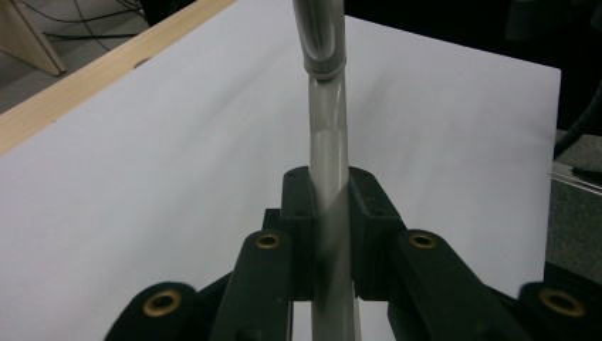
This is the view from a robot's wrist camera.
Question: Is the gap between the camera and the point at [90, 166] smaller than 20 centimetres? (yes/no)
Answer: no

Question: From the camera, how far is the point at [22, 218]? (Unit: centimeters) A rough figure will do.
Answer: approximately 27 centimetres

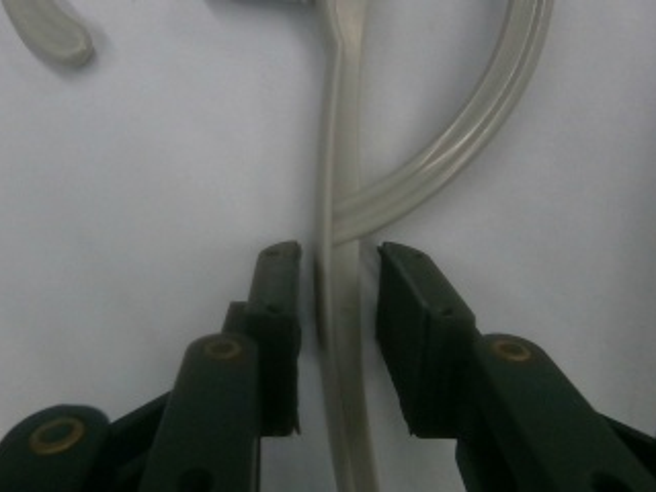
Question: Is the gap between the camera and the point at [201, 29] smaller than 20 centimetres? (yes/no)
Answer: yes

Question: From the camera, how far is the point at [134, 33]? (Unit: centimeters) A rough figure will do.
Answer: approximately 11 centimetres

